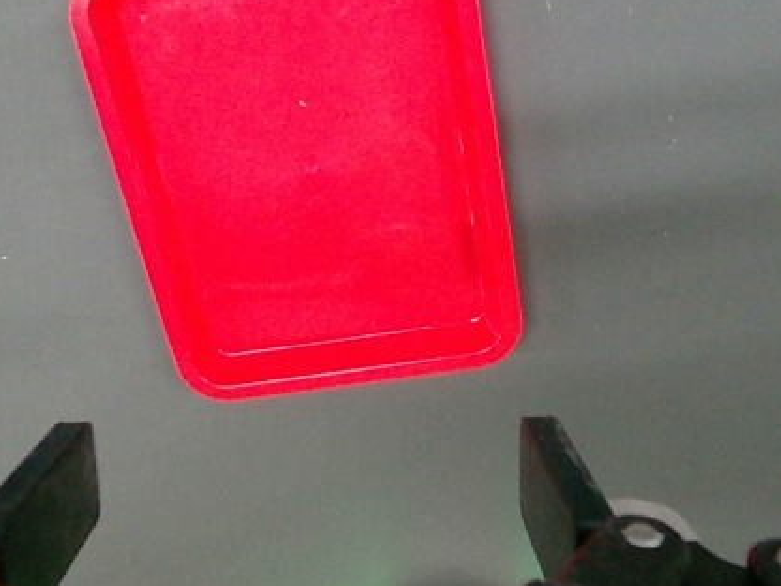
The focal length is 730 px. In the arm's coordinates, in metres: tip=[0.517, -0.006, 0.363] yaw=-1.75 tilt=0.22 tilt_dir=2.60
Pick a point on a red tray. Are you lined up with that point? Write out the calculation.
Red tray: at (299, 147)
Going straight down, the gripper lands at: (381, 131)
Error right in the image ≈ -0.059 m
Error up in the image ≈ -0.012 m
Image right, in the arm's axes = (cos(yaw), sin(yaw)) = (cos(-1.75), sin(-1.75)) = (-0.178, -0.984)
Image up, in the arm's axes = (-sin(yaw), cos(yaw)) = (0.984, -0.178)
Move = error right × image right + error up × image up = -0.059 × (-0.178, -0.984) + (-0.012) × (0.984, -0.178) = (-0.001, 0.060) m
Goal = tip + move = (0.517, -0.006) + (-0.001, 0.060) = (0.516, 0.054) m
Length of the move = √((-0.001)² + 0.060²) = 0.060 m
Lined up (within 0.02 m)? 0.060 ≥ 0.02, so no
